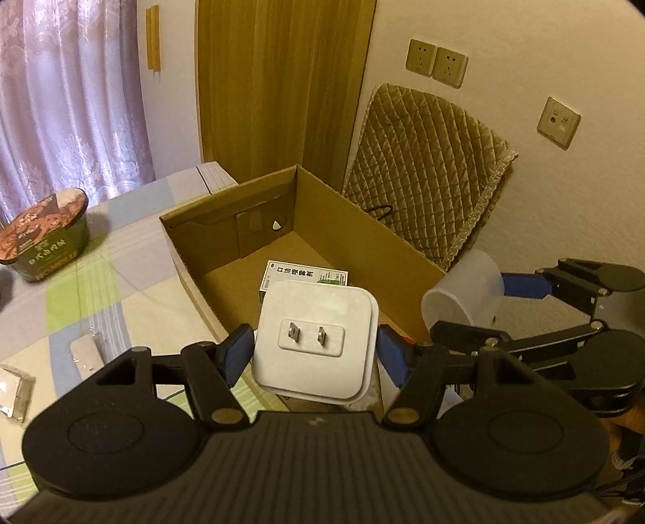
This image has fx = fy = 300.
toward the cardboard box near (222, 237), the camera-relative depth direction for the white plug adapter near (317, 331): farther
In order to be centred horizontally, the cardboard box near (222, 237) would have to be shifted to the right.
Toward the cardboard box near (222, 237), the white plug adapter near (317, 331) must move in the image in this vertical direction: up.
